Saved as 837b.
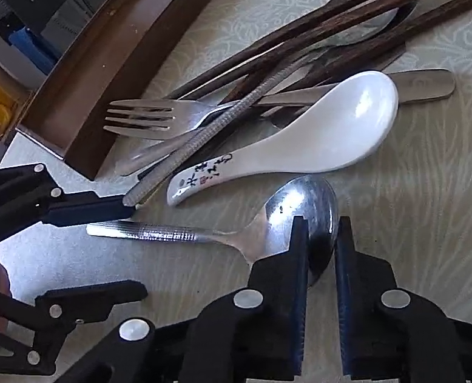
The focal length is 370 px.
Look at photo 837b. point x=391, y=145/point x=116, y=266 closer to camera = point x=391, y=145
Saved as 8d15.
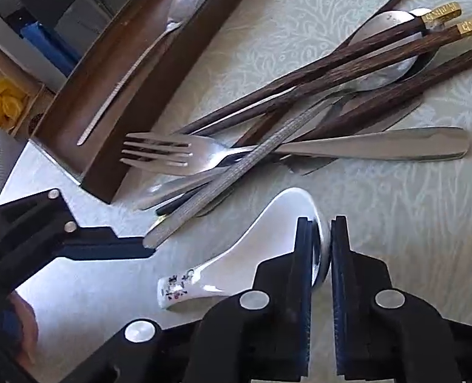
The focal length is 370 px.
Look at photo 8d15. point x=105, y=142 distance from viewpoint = 10.4 inches
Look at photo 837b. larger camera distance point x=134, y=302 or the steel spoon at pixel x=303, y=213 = point x=134, y=302
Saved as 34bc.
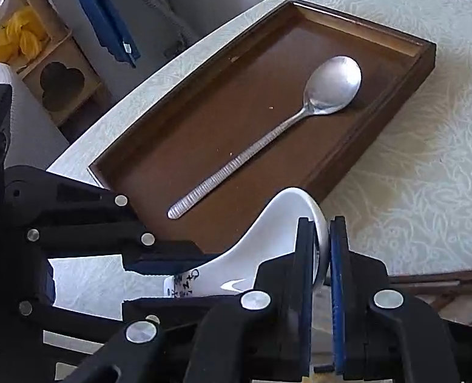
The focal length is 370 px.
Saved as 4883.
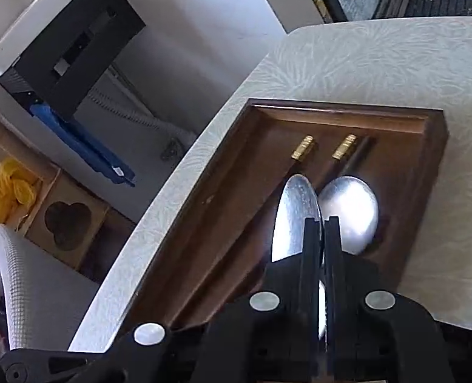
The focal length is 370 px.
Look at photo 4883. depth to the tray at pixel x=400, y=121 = 9.1 inches
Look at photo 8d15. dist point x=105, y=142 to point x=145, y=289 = 4.3 inches
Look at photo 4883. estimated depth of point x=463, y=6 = 39.3 inches
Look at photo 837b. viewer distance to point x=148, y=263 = 7.8 inches
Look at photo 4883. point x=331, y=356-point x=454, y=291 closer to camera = point x=331, y=356
